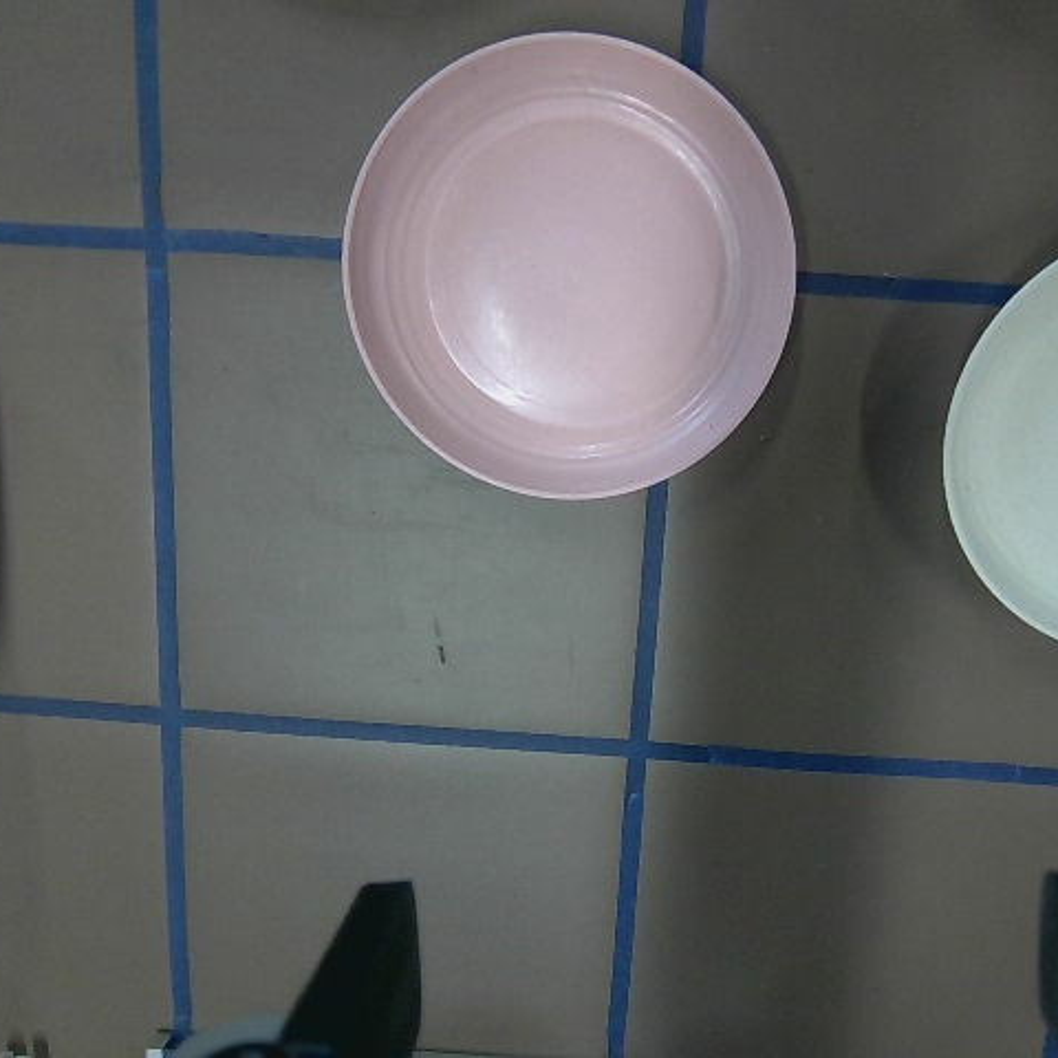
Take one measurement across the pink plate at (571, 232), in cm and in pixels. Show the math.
Physical size ≈ 19.8 cm
Opposite edges: (344, 265), (794, 265)
Size in pixels = 794 − 344 = 450 px
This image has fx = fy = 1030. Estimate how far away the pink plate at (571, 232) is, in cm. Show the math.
Depth = focal length × physical size ÷ size in pixels = 1030 × 19.8 ÷ 450 = 45.3 cm
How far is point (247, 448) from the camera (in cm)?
49.0
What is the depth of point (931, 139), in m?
0.452
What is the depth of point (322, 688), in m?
0.519
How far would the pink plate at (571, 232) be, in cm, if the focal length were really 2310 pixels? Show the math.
Depth = focal length × physical size ÷ size in pixels = 2310 × 19.8 ÷ 450 = 101.6 cm
